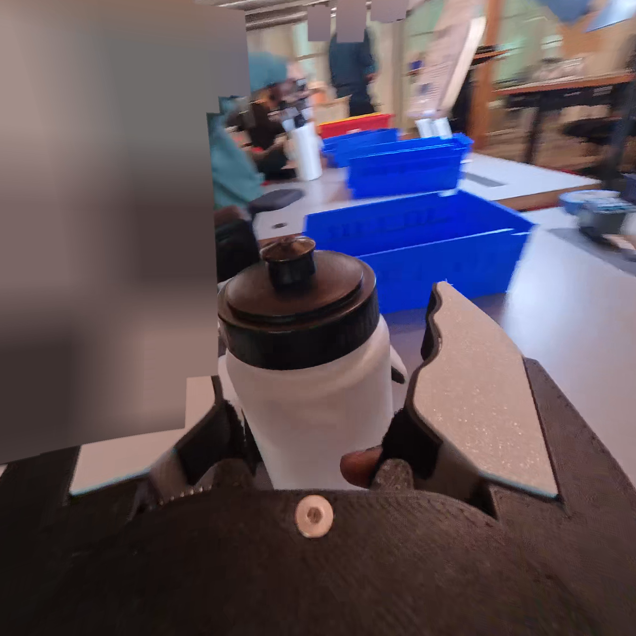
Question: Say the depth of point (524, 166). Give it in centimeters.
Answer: 86cm

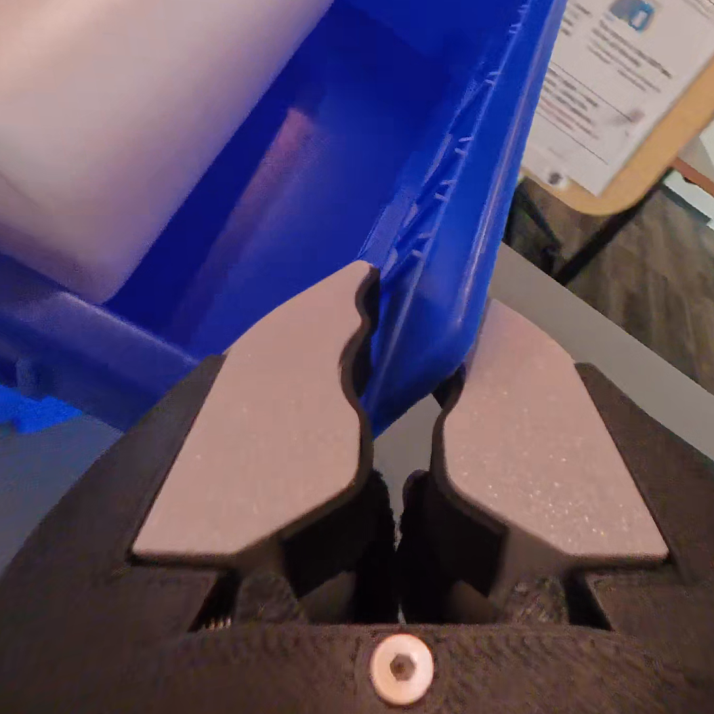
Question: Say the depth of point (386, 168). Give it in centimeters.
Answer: 25cm

